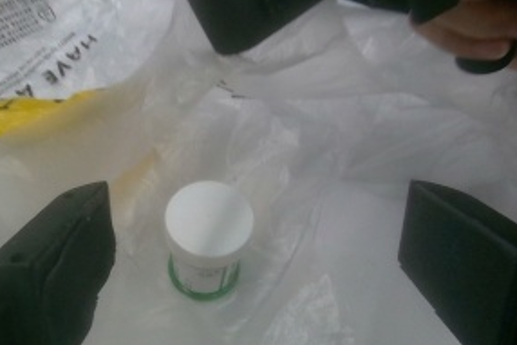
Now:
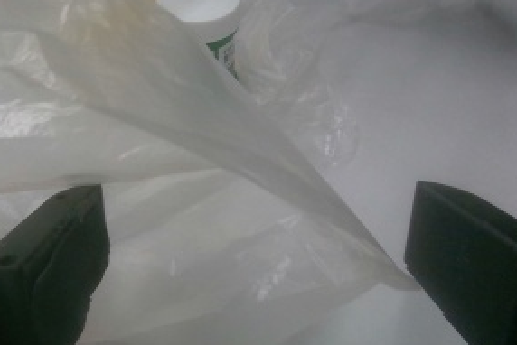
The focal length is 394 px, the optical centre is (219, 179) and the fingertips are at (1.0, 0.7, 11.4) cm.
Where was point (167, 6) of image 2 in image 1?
[177, 236]
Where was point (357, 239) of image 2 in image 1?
out of view
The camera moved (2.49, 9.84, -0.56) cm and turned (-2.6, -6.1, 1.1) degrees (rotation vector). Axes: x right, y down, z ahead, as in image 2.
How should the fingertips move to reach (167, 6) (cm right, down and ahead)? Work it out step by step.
Same point in image 1: (177, 236)
Lens distortion: small
With the camera's turn undone = (177, 236) rotated by (2.6, 6.1, -1.1) degrees = (220, 218)
Shift in y = 218 - 6 = 212 px
Pixels from centre = 218 - 179 = 39 px
Depth = (focal length * move down - pixels from centre * move ahead) / shift = (394 * 9.84 - 39 * (-0.56)) / 212 = (3876.96 - (-21.84)) / 212 = 3898.8 / 212 = 18.4 cm
Right of the camera = (x - centre x) * depth / focal length = (167 - 219) * 18.4 / 394 = -2.4 cm
Down from the camera = (y - centre y) * depth / focal length = (6 - 179) * 18.4 / 394 = -8.1 cm
From the fingertips = (right, down, depth) - fingertips = (-2.4, -8.1, 18.4) - (1.0, 0.7, 11.4) = (-3.4, -8.8, 7.0) cm
Between the fingers? no
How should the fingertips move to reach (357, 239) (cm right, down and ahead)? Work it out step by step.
Same point in image 1: out of view, so can't triangulate
Depth by eye: about 16.9 cm
Right of the camera = (x - centre x) * depth / focal length = (357 - 219) * 16.9 / 394 = 5.9 cm
Down from the camera = (y - centre y) * depth / focal length = (239 - 179) * 16.9 / 394 = 2.6 cm
From the fingertips = (right, down, depth) - fingertips = (5.9, 2.6, 16.9) - (1.0, 0.7, 11.4) = (4.9, 1.9, 5.5) cm
Between the fingers? no
